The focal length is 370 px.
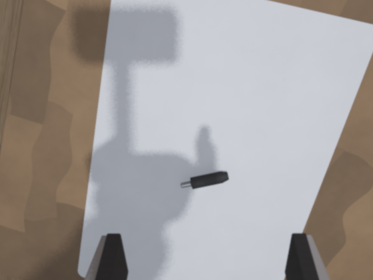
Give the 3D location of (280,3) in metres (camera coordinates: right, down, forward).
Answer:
(0.079, -0.115, 0.313)

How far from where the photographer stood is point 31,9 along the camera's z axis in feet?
1.058

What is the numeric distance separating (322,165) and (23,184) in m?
0.303

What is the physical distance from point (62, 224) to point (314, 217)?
268 millimetres

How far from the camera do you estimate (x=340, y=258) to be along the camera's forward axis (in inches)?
16.15

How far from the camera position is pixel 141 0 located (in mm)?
316

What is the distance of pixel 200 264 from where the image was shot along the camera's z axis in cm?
42.0

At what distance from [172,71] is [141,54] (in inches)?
1.22

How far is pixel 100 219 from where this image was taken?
0.401 meters

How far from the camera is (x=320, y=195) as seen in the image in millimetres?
381

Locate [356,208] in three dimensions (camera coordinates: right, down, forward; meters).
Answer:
(0.176, 0.071, 0.386)

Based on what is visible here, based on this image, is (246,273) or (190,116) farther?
(246,273)

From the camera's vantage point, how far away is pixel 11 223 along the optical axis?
1.336 ft

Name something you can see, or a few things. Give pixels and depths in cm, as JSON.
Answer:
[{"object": "plug", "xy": [206, 180], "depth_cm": 36.6}]

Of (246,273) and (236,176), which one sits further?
(246,273)

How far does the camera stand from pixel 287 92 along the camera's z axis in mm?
342

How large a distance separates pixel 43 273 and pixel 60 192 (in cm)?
11.1
